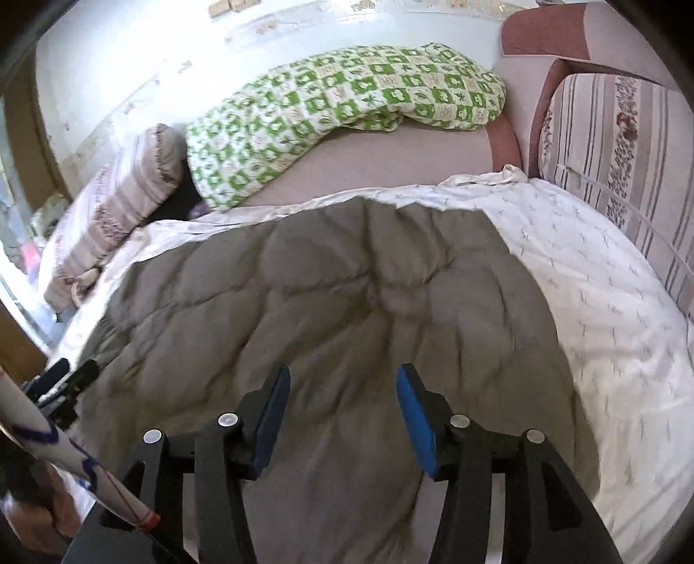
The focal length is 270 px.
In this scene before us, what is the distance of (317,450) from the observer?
125 mm

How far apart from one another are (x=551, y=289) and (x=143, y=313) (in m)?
0.464

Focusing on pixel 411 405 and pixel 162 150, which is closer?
pixel 411 405

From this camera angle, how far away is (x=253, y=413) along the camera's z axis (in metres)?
0.079

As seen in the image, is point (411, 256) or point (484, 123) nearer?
point (411, 256)

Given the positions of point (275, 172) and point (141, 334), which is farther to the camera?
point (275, 172)

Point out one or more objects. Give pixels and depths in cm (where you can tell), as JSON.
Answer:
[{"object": "white marked pole", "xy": [65, 456]}, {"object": "green-and-white patterned quilt", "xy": [347, 100], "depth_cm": 38.3}, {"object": "striped pillow", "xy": [117, 208]}, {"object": "large grey quilted garment", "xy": [304, 282], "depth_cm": 19.2}, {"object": "striped cushion", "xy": [620, 143]}, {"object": "white printed sheet", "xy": [586, 269]}]

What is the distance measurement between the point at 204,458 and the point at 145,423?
0.472 ft

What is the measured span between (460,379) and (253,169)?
0.535 metres

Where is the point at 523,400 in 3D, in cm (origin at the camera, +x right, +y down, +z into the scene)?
(10.1, 5.7, 11.6)

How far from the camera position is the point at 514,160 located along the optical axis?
47.7 cm

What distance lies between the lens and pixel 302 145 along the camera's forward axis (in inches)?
18.33

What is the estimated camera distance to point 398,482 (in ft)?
0.361

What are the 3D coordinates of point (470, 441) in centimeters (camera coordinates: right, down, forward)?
(3.8, 4.2, 6.4)

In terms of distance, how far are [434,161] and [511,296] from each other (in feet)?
1.505

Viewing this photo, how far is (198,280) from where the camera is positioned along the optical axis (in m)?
0.216

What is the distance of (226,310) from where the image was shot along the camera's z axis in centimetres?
18.9

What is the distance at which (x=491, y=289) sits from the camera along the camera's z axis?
17.0 centimetres
